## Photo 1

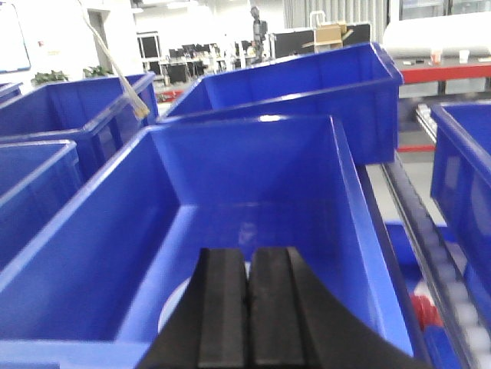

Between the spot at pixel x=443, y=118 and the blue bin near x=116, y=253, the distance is 53.6 centimetres.
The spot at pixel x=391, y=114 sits 70.8 centimetres from the camera.
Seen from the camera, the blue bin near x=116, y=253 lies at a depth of 54.9 centimetres.
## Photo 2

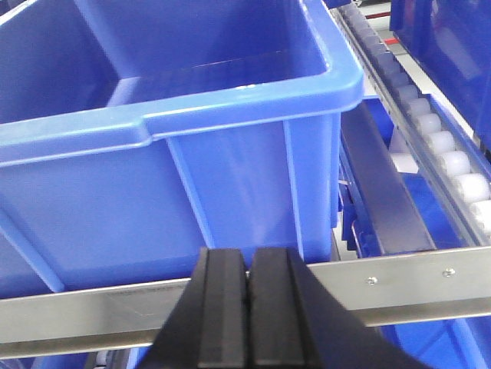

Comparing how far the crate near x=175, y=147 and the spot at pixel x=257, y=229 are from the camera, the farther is the spot at pixel x=257, y=229.
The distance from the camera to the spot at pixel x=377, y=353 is 6.7 centimetres.
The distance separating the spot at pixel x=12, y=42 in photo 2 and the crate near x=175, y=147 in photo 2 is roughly 33.6 centimetres.
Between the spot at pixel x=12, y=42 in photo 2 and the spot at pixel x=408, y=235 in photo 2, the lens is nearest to the spot at pixel x=408, y=235 in photo 2.
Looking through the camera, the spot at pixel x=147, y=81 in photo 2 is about 64.7 centimetres away.
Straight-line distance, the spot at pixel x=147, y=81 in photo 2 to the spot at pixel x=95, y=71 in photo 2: 8.1 centimetres.
